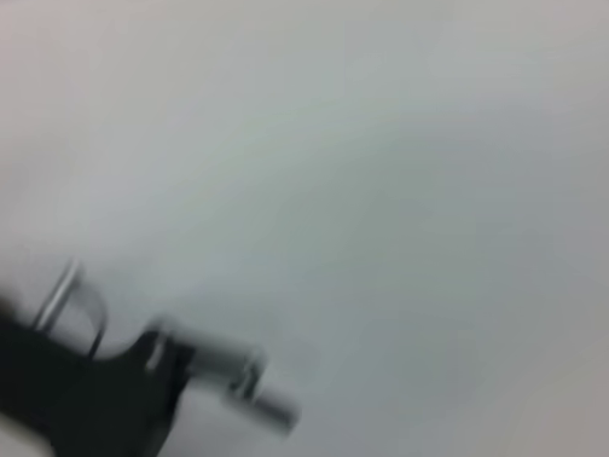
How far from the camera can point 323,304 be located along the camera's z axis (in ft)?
1.456

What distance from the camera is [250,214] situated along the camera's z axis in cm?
48.6

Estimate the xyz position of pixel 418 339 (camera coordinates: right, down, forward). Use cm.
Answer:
(6.7, 6.5, 42.6)

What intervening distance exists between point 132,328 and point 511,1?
15.04 inches

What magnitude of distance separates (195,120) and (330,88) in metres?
0.102

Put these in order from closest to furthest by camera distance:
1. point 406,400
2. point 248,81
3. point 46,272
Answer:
1. point 406,400
2. point 46,272
3. point 248,81

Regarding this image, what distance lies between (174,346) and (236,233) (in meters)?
0.157

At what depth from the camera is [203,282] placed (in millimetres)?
459

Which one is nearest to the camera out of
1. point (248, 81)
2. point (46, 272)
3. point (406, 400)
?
point (406, 400)

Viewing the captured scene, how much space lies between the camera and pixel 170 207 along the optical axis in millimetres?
494

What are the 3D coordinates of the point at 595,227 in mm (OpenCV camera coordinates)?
(183, 0, 458)

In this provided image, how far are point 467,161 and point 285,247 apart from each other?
5.44 inches

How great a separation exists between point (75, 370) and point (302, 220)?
193mm

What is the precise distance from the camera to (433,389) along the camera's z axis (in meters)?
0.407

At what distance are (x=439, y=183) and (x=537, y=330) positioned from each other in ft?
0.393

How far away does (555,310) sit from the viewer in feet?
1.407

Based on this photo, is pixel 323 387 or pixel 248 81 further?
pixel 248 81

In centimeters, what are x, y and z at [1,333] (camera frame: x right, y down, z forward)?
(-13.7, 4.8, 34.0)

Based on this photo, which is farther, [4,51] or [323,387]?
[4,51]

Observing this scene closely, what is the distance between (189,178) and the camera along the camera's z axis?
507 millimetres

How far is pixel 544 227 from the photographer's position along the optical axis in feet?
1.511

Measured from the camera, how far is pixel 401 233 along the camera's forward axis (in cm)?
46.7

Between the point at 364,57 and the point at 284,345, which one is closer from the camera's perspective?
the point at 284,345
